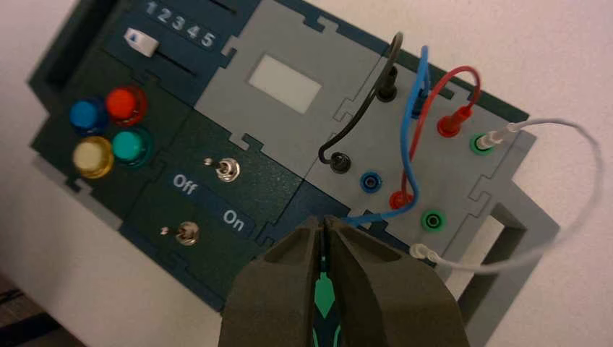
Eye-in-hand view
Question: How far is the point at column 306, row 47 from me, looking through this camera, in millimeters? Roughly is fine. Spell it out.
Answer: two hundred seventeen millimetres

Question: Depth reading at the point at column 550, row 102, in millimeters? Roughly is fine. Spell it out.
Answer: two hundred sixty-six millimetres

Question: Quick one: the point at column 332, row 211 or the point at column 577, row 137, which is farther out from the camera?
Answer: the point at column 577, row 137

Question: Farther one, the point at column 465, row 126 or the point at column 162, row 186?
Answer: the point at column 162, row 186

Question: So how far away from us is the point at column 357, row 67 in this picture, in millimeters? Roughly is fine. Spell it out.
Answer: two hundred nine millimetres

